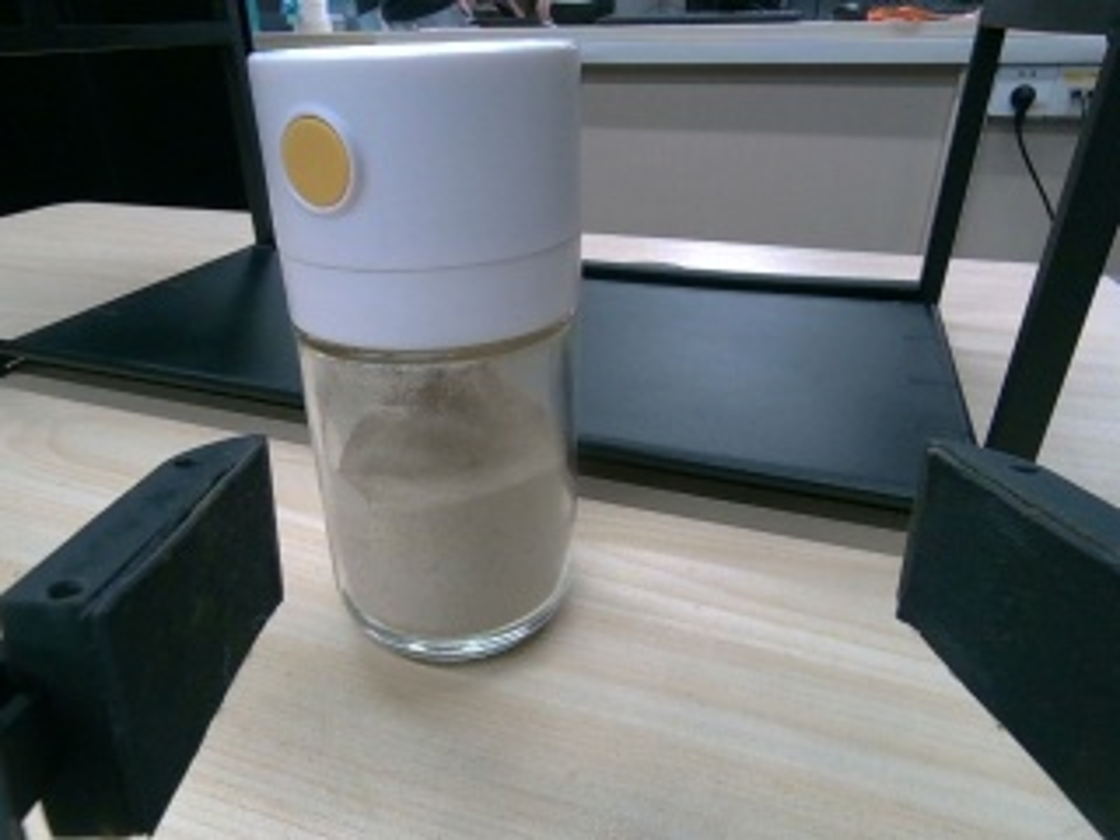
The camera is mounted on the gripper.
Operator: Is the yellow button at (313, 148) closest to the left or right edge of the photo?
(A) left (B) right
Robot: (A) left
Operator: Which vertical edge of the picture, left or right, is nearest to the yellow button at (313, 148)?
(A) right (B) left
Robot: (B) left
